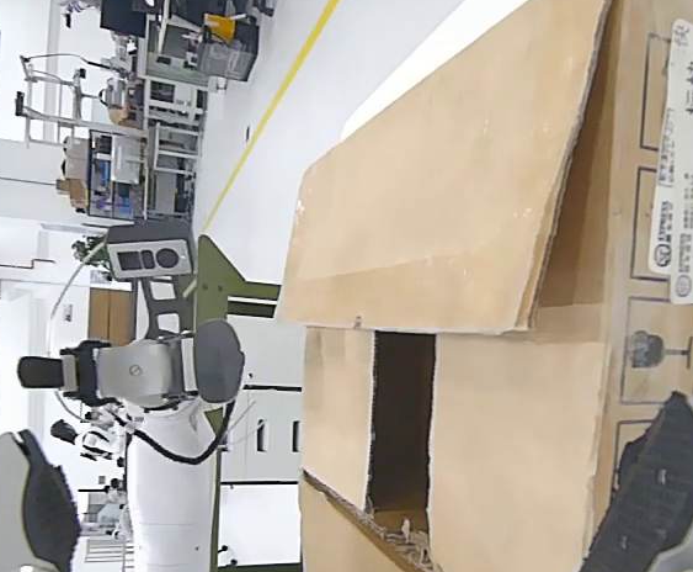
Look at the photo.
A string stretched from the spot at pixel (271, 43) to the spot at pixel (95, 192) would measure 3.1 meters.
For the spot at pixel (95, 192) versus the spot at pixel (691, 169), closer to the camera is the spot at pixel (691, 169).
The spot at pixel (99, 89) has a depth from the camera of 6.2 meters.
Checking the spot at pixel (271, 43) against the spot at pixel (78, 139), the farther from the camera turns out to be the spot at pixel (78, 139).
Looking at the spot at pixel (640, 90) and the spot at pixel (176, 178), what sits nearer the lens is the spot at pixel (640, 90).
